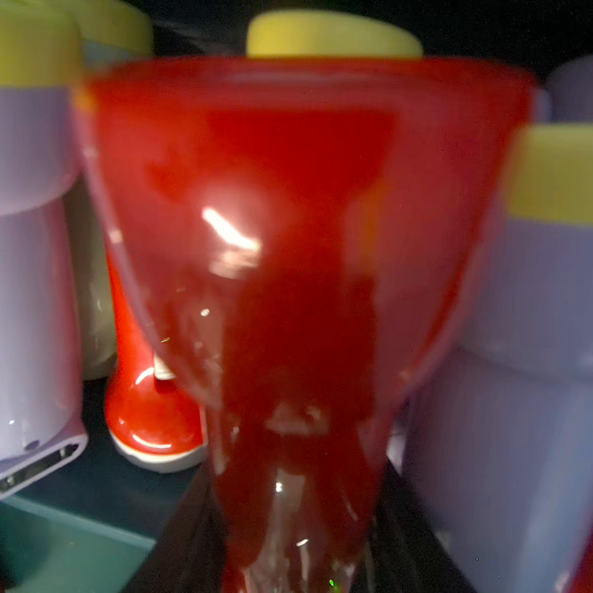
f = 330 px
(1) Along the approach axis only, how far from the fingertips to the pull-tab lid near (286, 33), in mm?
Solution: 27
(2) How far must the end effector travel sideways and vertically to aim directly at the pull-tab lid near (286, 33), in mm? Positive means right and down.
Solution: (-4, -102)
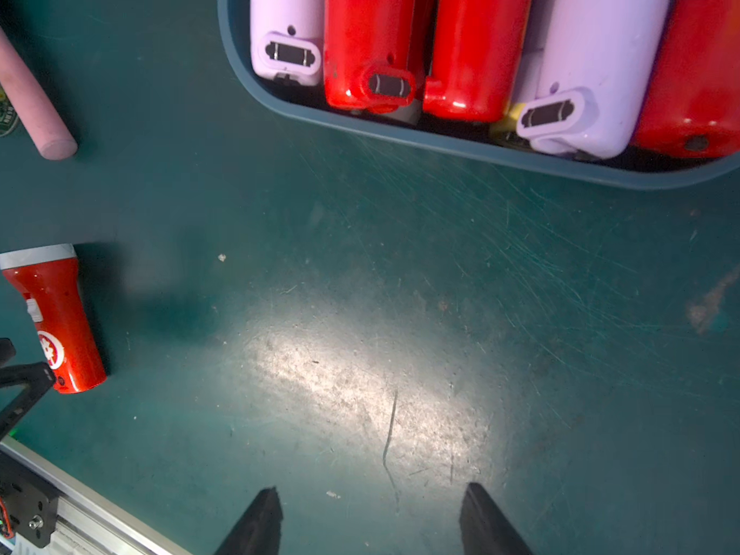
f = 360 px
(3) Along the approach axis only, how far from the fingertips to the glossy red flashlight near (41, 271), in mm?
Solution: 200
